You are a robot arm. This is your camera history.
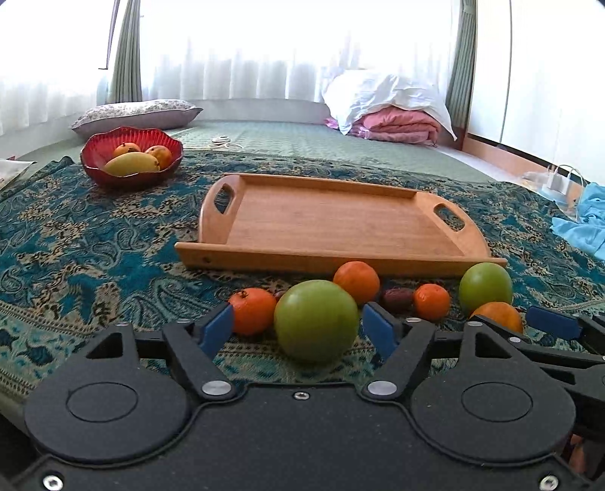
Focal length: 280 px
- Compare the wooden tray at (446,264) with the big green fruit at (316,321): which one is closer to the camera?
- the big green fruit
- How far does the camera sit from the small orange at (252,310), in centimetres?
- 18.7 cm
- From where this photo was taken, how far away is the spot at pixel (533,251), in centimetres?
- 37.2 cm
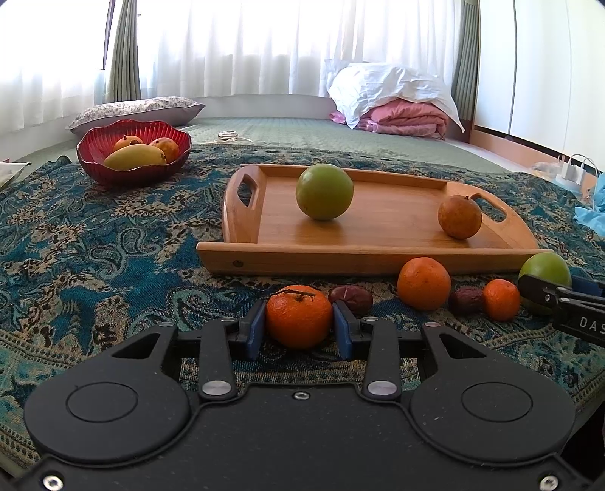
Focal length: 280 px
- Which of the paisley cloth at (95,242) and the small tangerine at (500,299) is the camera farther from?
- the paisley cloth
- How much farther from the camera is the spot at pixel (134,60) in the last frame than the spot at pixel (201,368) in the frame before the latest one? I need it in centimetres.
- 112.4 cm
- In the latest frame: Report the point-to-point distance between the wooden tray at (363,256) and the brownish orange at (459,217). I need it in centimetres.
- 13.7 cm
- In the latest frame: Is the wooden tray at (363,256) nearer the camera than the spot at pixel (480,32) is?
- yes
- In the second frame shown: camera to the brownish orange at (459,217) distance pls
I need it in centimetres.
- 26.3 cm
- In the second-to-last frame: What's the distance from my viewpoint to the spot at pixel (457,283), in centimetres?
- 28.1 cm
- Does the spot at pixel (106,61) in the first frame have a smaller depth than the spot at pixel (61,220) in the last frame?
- no
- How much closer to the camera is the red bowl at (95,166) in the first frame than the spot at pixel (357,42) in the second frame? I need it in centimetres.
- 99.7 cm
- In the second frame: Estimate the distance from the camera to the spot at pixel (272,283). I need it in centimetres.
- 20.8 cm
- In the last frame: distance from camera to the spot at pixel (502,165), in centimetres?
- 93.7 cm
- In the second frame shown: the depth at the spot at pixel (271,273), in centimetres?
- 21.3 cm
